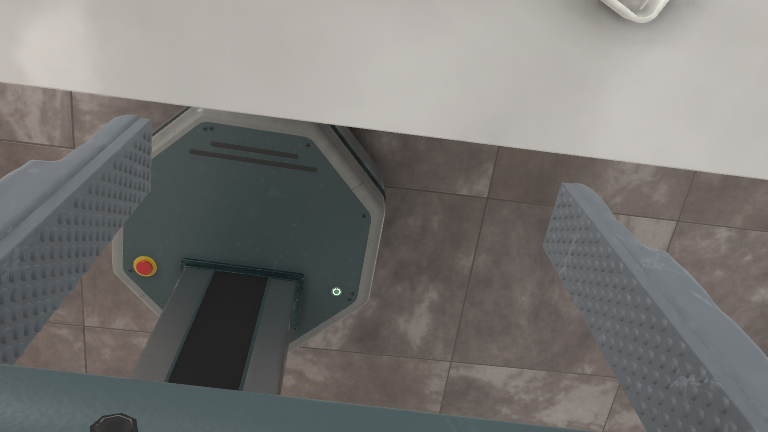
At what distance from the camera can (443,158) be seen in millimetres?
1554

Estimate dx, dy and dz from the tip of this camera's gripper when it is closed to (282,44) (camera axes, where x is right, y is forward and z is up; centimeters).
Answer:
(-7.8, 34.7, 13.7)

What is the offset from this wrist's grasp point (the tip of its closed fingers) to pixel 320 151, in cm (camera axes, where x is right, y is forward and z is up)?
(-11.5, 105.7, 11.6)

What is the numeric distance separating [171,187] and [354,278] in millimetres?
417

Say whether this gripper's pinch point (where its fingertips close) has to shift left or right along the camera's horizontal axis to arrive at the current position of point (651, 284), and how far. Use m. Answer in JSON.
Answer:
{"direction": "right", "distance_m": 0.070}

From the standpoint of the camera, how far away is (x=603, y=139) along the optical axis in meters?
0.600

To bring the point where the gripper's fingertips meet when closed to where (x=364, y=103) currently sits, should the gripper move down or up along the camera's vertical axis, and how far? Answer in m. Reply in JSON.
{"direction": "up", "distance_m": 0.091}

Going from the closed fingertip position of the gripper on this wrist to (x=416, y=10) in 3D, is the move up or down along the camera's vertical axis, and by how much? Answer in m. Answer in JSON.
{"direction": "up", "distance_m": 0.164}

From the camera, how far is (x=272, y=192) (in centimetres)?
129.7

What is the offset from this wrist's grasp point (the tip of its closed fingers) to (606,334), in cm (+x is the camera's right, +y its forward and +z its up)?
(6.5, -4.4, -4.0)

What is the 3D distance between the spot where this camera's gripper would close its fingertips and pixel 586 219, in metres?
0.071

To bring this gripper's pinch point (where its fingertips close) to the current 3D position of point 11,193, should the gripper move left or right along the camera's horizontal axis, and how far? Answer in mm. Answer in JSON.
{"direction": "left", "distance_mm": 69}

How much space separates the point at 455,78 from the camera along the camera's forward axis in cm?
57.2

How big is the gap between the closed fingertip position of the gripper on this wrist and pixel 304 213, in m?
1.120

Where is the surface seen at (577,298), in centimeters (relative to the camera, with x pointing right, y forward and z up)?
(5.5, 18.4, -2.3)

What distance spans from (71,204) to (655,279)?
13.3 centimetres

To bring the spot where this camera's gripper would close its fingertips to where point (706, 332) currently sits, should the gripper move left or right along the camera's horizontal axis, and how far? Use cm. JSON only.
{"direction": "right", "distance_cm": 7.4}

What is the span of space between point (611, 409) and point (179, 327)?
1.317 metres

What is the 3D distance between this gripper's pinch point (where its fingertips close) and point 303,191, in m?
1.102

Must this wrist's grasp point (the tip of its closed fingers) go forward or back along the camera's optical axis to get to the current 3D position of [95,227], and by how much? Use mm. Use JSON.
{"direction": "back", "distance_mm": 48}
